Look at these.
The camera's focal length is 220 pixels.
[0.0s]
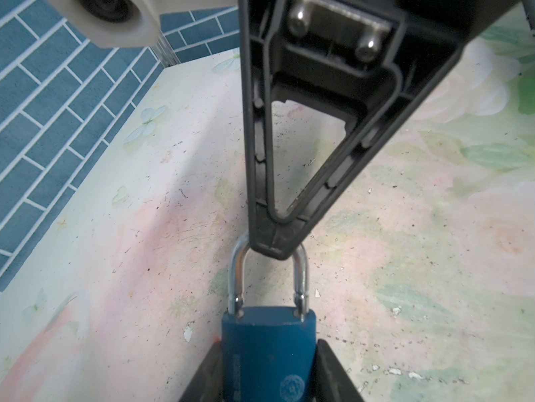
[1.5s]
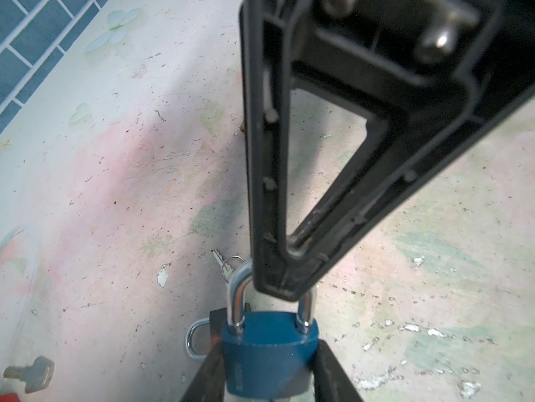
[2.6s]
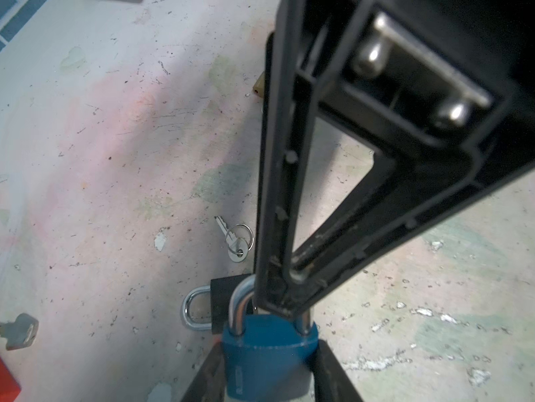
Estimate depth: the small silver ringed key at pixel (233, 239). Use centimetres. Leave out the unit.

16.6

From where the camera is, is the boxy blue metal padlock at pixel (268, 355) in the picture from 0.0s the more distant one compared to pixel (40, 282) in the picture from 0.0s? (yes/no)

no

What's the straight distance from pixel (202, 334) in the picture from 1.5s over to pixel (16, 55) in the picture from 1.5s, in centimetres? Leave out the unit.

54.9

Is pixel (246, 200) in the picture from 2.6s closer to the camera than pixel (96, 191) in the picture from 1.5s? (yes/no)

yes

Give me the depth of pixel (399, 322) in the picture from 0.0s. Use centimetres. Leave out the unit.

16.8

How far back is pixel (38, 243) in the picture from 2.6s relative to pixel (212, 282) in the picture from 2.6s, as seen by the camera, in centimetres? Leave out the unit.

5.5

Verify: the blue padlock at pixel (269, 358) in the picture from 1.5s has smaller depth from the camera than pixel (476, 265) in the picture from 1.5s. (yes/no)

yes

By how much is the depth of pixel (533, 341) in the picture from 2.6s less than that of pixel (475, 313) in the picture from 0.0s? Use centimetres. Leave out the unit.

4.1

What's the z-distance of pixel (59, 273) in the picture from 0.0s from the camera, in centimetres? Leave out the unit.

35.0

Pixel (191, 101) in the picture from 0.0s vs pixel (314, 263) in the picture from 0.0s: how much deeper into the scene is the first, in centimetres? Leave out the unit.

27.7

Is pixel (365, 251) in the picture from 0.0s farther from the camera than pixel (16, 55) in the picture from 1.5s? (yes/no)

no

